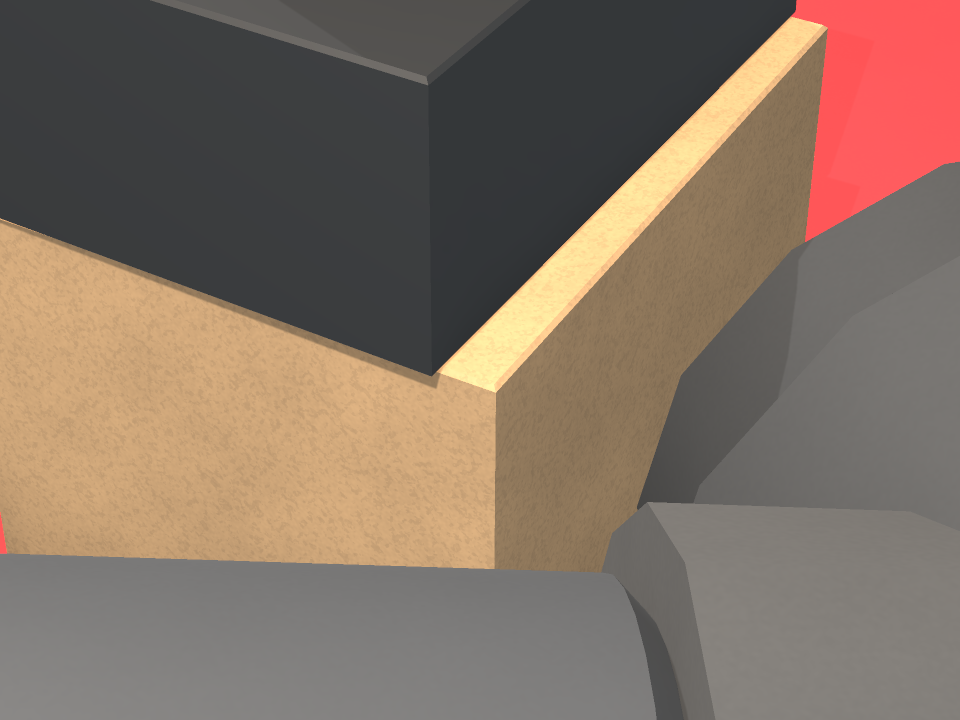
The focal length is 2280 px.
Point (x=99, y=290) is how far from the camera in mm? 390
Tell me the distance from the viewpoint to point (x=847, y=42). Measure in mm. 626
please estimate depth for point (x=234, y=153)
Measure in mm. 352
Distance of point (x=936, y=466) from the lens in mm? 206
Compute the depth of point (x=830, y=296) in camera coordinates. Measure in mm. 297
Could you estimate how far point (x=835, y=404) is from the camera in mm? 219
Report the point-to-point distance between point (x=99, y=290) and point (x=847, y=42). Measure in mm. 298
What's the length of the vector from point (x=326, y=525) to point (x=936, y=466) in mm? 200
